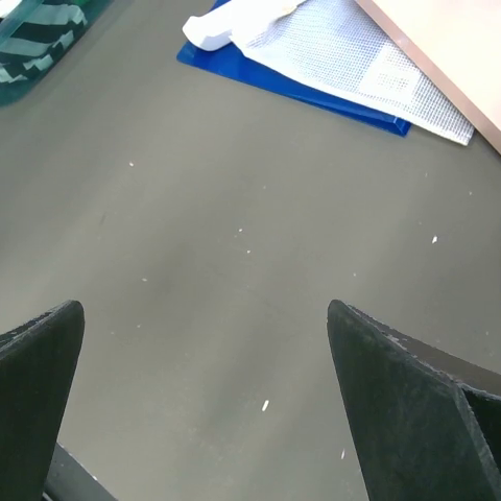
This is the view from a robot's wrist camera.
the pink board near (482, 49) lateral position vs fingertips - 23 cm right.
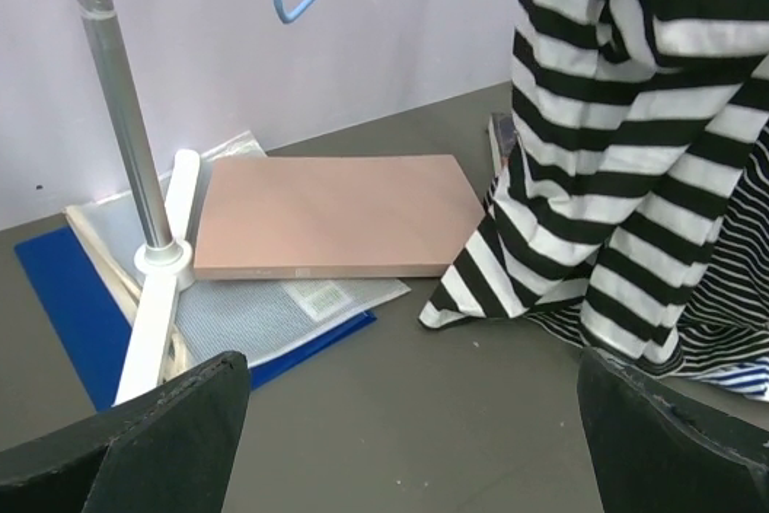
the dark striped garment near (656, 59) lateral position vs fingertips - 15 cm right.
